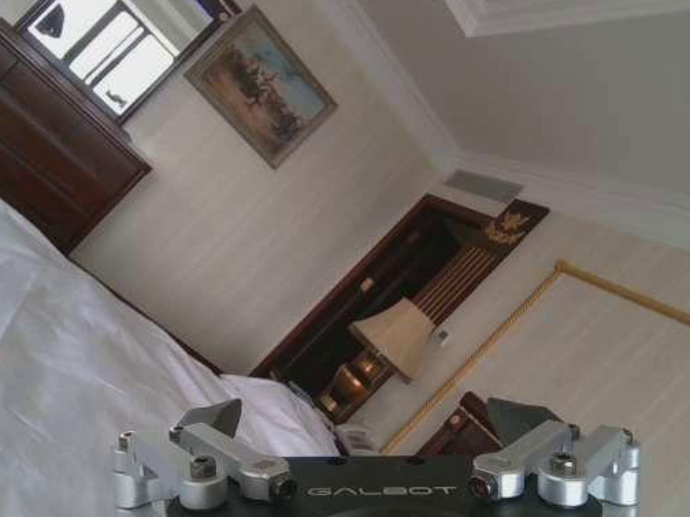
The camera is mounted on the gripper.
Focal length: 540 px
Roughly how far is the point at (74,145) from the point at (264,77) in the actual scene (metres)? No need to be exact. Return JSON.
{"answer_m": 1.3}
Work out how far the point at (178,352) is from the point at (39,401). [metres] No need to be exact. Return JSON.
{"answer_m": 0.8}
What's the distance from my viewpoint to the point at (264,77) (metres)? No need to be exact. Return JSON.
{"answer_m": 3.4}
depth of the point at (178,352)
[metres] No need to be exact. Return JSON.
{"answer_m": 1.7}
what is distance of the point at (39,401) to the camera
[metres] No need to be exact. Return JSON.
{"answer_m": 0.8}
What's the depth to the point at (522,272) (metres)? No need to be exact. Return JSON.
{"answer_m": 2.9}
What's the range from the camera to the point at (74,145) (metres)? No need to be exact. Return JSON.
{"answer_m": 2.7}
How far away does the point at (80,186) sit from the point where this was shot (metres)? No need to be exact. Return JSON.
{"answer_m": 2.8}
